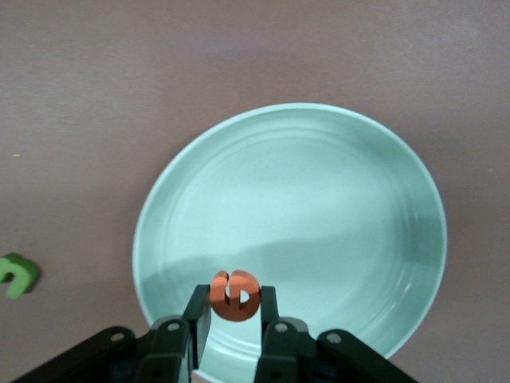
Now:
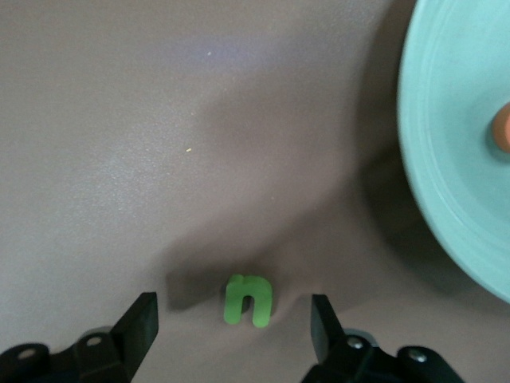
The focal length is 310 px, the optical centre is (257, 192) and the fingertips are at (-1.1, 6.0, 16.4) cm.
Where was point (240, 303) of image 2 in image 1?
[0, 276]
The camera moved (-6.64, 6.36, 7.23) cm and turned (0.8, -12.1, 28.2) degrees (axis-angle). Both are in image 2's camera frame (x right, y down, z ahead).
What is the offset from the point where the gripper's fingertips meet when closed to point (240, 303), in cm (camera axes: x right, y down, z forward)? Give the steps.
Match in image 1: (0, 276)
Lens distortion: small
Corrected for the turn = (0, 276) rotated by (-0.8, 12.1, -28.2) degrees = (152, 355)
Shift in x = 152 - 240 = -88 px
Pixels from centre = 152 - 257 = -105 px
Depth = (focal length * move right - pixels from centre * move ahead) / shift = (310 * (-6.64) - (-105) * 7.23) / (-88) = (-2058.4 - (-759.15)) / (-88) = -1299.25 / (-88) = 14.8 cm
Right of the camera = (x - centre x) * depth / focal length = (240 - 257) * 14.8 / 310 = -0.8 cm
Down from the camera = (y - centre y) * depth / focal length = (303 - 192) * 14.8 / 310 = 5.3 cm
Offset = (right, down, depth) - fingertips = (-0.8, 5.3, 14.8) - (-1.1, 6.0, 16.4) = (0.3, -0.7, -1.6) cm
Would the fingertips close on that exact spot? yes
